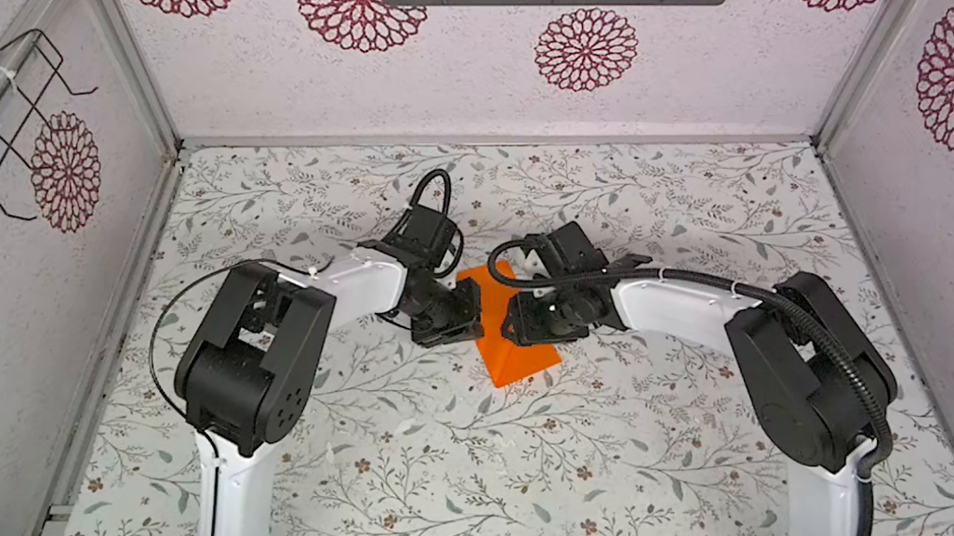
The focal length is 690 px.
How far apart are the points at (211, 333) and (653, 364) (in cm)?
62.6
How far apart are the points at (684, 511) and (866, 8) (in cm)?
80.8
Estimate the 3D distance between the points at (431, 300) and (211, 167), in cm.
56.1
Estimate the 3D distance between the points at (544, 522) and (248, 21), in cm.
84.4
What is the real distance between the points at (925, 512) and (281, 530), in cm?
78.0
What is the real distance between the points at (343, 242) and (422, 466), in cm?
37.9
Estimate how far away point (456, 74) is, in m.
1.186
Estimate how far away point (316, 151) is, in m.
1.225
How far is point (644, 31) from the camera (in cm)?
112.1
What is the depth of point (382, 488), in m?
0.858
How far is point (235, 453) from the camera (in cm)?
56.0
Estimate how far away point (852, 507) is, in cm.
58.5
